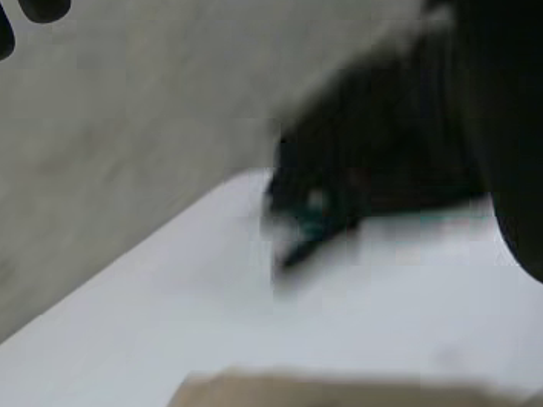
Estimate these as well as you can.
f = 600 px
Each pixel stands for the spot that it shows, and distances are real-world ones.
1. Can you measure the point at (229, 360) to the point at (82, 292)? Tell me briefly.
Somewhere around 324 millimeters.
2. Can you tell if the point at (381, 300) is more than 300 millimeters away from the camera?
Yes
3. Estimate how far the point at (310, 321) lies from the point at (109, 37) in the physical scene. Tell me briefly.
524 millimeters
4. I want to know how far the point at (109, 37) is from the camera. Tell me briefly.
About 828 millimeters.
5. Depth estimate for the point at (229, 360), please. Tell me briefly.
Estimated at 502 millimeters.
6. 300 millimeters: is the point at (131, 383) farther than that from the camera?
Yes
